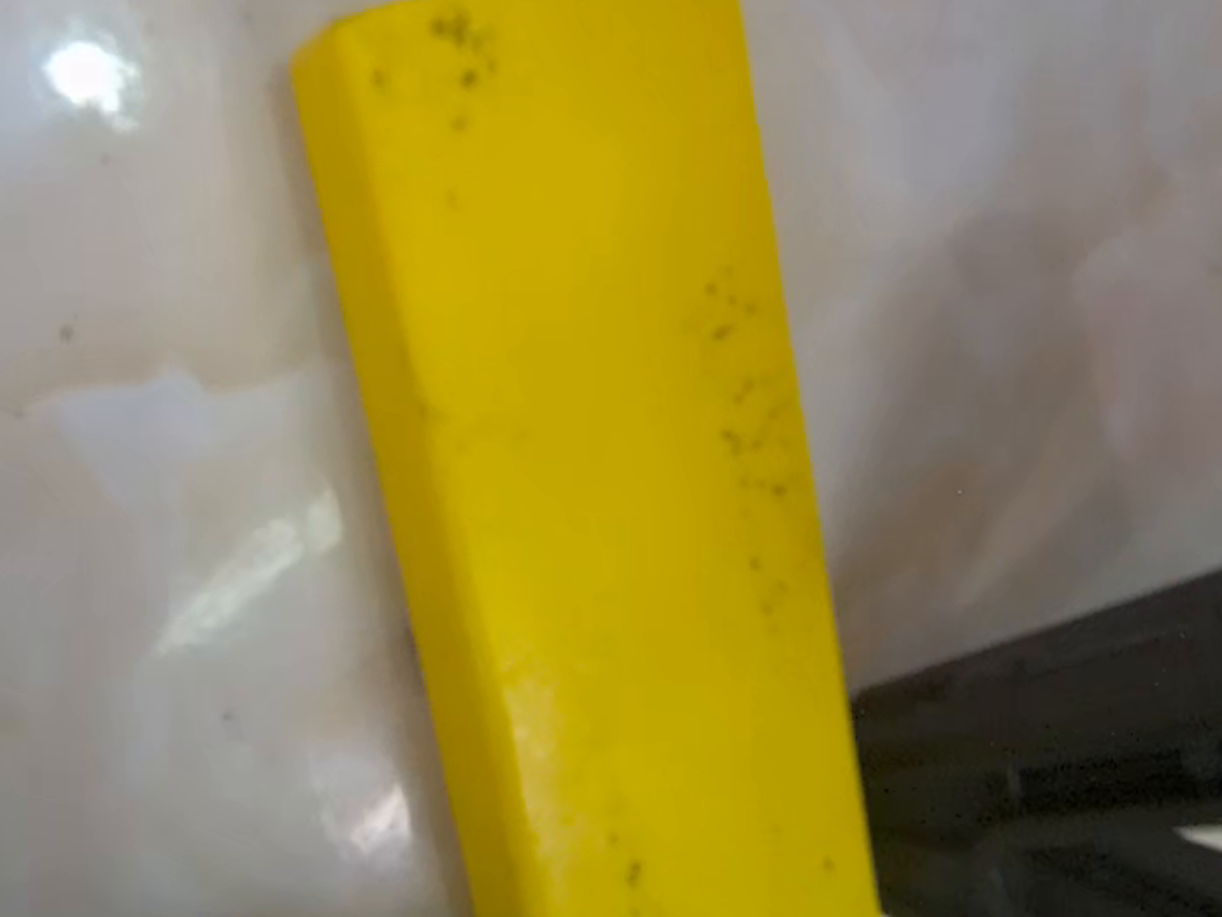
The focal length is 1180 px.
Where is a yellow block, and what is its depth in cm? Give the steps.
Location: (600, 556)
Edges: (423, 670), (827, 589)
Apparent size = √((827 - 423)² + (670 - 589)²) = 412 px
Physical size ≈ 3.0 cm
Depth = focal length · physical size / apparent size = 1180 · 3.0 / 412 = 8.6 cm
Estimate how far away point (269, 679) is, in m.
0.089
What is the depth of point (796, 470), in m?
0.085
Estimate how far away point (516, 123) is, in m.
0.075
